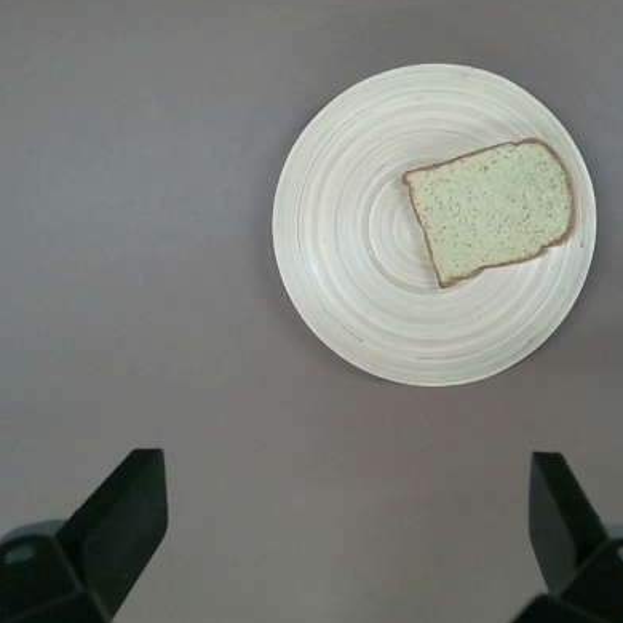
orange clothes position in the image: orange clothes not visible
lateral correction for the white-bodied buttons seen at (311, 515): no white-bodied buttons visible
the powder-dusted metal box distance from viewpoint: can't see any powder-dusted metal box
